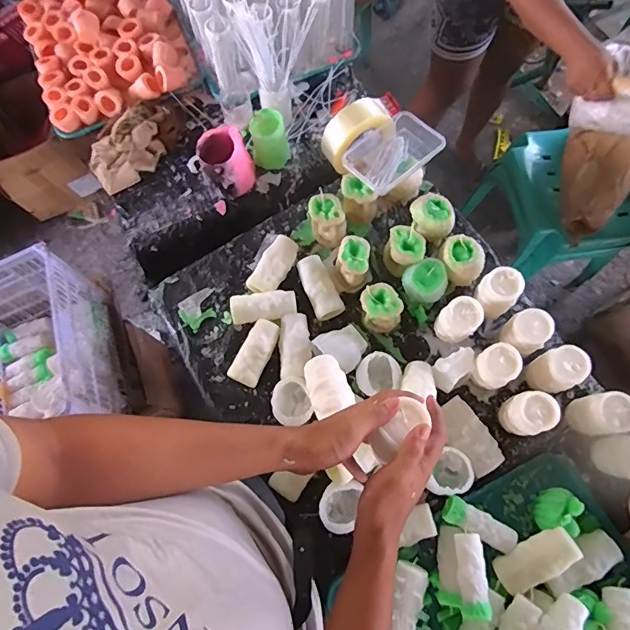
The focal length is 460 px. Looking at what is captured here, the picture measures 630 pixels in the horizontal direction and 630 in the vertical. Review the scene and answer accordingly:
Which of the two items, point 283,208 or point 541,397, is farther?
point 283,208

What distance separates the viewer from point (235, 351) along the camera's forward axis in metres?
0.79

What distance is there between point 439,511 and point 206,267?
1.903 ft

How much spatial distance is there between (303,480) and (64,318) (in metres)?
0.63

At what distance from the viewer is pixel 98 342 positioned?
101.2 centimetres

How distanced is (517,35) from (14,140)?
1.66 m

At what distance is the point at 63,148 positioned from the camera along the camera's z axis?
142.7 centimetres

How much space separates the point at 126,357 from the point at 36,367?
7.58 inches

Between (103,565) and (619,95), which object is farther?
(619,95)

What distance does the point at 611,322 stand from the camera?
4.417 feet

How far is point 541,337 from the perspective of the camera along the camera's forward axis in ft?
2.25

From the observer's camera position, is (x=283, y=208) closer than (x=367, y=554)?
No

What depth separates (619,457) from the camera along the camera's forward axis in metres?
0.66

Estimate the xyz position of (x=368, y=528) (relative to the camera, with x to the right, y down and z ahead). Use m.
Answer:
(0.052, 0.210, 0.448)

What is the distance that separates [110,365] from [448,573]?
31.02 inches

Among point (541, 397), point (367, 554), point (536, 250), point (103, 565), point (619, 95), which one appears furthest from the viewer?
point (536, 250)

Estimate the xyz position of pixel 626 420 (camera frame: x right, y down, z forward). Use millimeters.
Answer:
(440, 148, 644)

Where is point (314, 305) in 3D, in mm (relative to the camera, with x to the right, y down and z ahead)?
(-2, -16, 799)

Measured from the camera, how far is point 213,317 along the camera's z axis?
0.83 metres

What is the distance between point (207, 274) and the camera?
0.85 meters

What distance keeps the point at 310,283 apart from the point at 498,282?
0.31m

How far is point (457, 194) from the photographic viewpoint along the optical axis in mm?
1645

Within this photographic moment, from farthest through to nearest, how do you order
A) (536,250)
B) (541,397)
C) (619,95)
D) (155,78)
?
(536,250) → (155,78) → (619,95) → (541,397)
